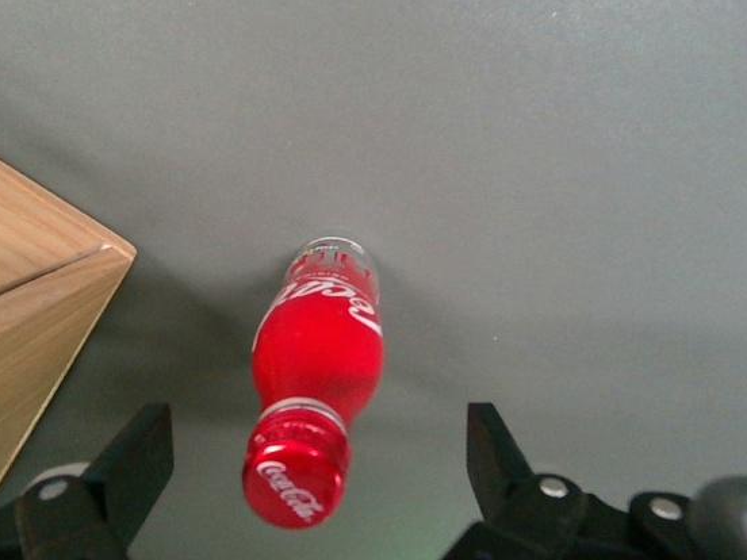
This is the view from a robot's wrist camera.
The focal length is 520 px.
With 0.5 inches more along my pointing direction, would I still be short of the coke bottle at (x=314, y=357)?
yes
